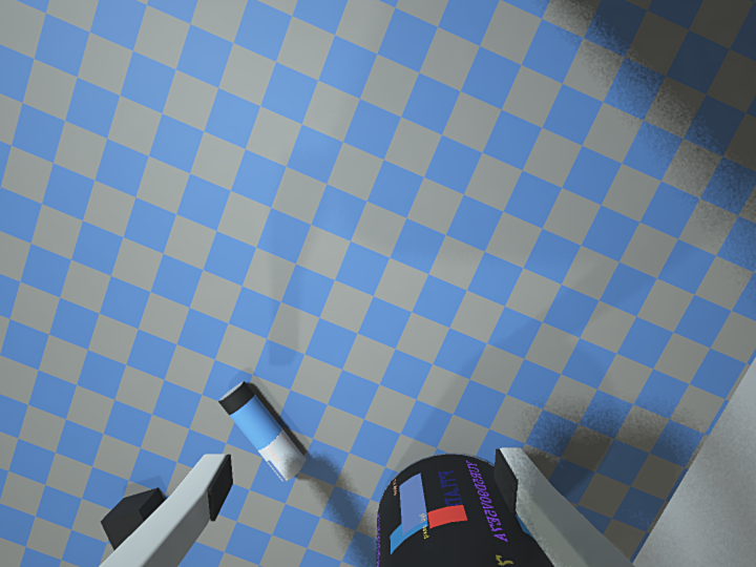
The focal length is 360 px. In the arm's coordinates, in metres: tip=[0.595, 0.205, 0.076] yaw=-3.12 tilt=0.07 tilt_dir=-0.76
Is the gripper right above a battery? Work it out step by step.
Battery: pixel (263, 431)
Going straight down, the gripper lands at: (369, 405)
Error right in the image ≈ -0.050 m
Error up in the image ≈ -0.006 m
Image right, in the arm's axes = (cos(yaw), sin(yaw)) = (cos(-3.12), sin(-3.12)) = (-1.000, -0.022)
Image up, in the arm's axes = (-sin(yaw), cos(yaw)) = (0.022, -1.000)
Move = error right × image right + error up × image up = -0.050 × (-1.000, -0.022) + (-0.006) × (0.022, -1.000) = (0.050, 0.007) m
New position = tip + move = (0.595, 0.205) + (0.050, 0.007) = (0.645, 0.212) m
Distance to move = √(0.050² + 0.007²) = 0.050 m
Lined up (within 0.02 m)? 0.050 ≥ 0.02, so no
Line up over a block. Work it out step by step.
Block: pixel (130, 515)
Going straight down, the gripper lands at: (369, 405)
Error right in the image ≈ -0.115 m
Error up in the image ≈ -0.049 m
Image right, in the arm's axes = (cos(yaw), sin(yaw)) = (cos(-3.12), sin(-3.12)) = (-1.000, -0.022)
Image up, in the arm's axes = (-sin(yaw), cos(yaw)) = (0.022, -1.000)
Move = error right × image right + error up × image up = -0.115 × (-1.000, -0.022) + (-0.049) × (0.022, -1.000) = (0.114, 0.052) m
New position = tip + move = (0.595, 0.205) + (0.114, 0.052) = (0.709, 0.257) m
Distance to move = √(0.114² + 0.052²) = 0.125 m
Lined up before the move (within 0.02 m)? 0.125 ≥ 0.02, so no
